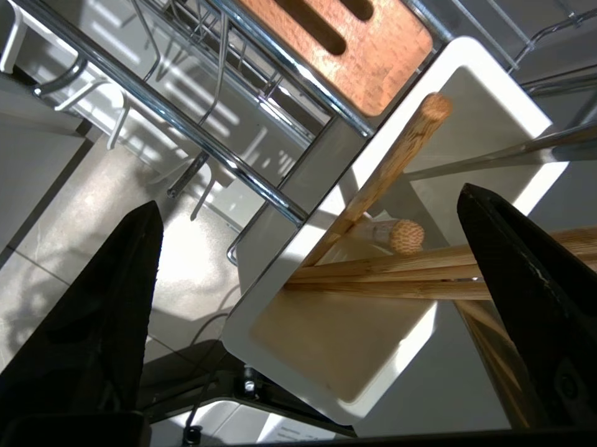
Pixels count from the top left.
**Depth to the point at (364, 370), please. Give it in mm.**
175

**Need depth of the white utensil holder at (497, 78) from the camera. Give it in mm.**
165

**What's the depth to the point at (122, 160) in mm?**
678

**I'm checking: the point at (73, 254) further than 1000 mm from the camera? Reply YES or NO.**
NO

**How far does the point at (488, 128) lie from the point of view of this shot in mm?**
186

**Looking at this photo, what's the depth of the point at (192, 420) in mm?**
535

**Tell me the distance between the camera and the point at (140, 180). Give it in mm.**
689

